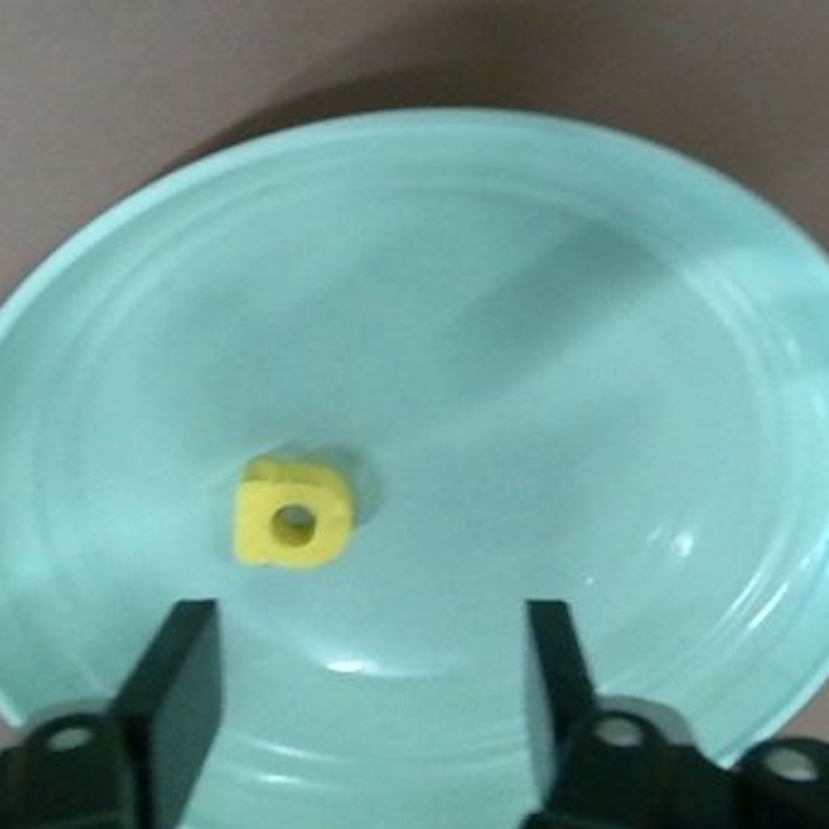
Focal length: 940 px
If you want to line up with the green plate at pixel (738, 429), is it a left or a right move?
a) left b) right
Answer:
b
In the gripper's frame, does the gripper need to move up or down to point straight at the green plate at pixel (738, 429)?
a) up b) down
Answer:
a
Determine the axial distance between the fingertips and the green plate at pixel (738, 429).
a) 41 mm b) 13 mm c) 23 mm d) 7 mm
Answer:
a
